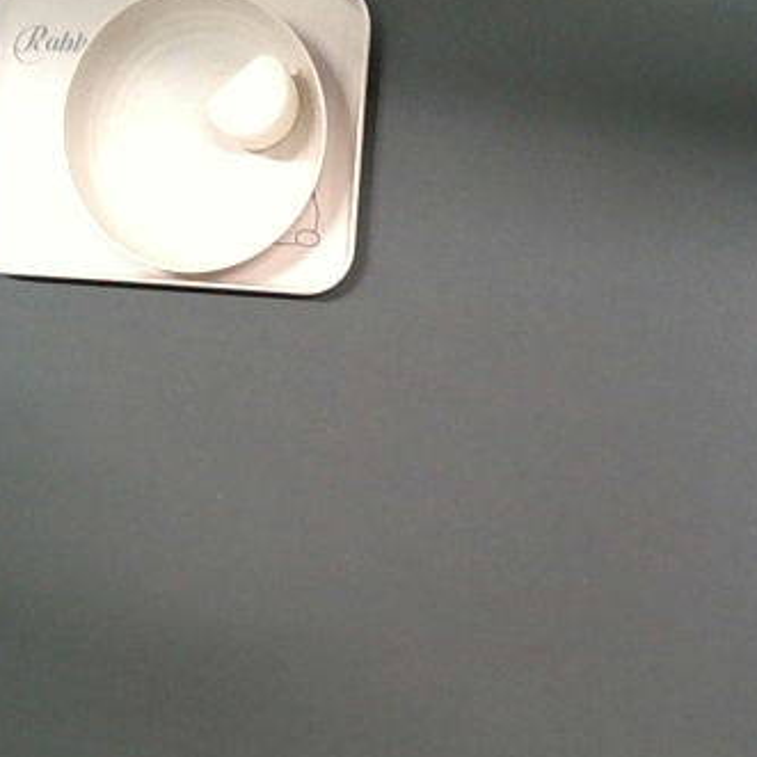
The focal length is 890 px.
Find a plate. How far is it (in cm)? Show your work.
Position in the image: (193, 202)
Opposite edges: (133, 3), (258, 253)
Span in the image = √((258 − 133)² + (253 − 3)²) = 280 px
Real span ≈ 19.6 cm
Depth = focal length × real span / span in the image = 890 × 19.6 / 280 = 62.3 cm
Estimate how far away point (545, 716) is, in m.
0.662
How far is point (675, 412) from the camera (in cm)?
62.5
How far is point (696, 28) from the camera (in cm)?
59.6
